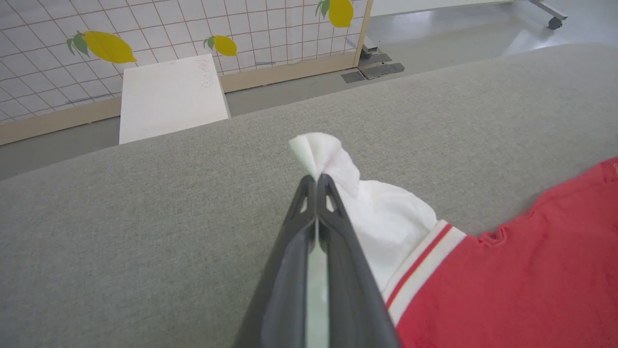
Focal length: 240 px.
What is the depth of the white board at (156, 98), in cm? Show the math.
Real span ≈ 22.7 cm
Edges: (121, 107), (220, 84)
Apparent span = √((220 − 121)² + (107 − 84)²) = 102 px
Depth = focal length × real span ÷ apparent span = 240 × 22.7 ÷ 102 = 53.4 cm
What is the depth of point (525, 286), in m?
0.149
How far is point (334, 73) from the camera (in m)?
0.847
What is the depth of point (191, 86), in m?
0.569
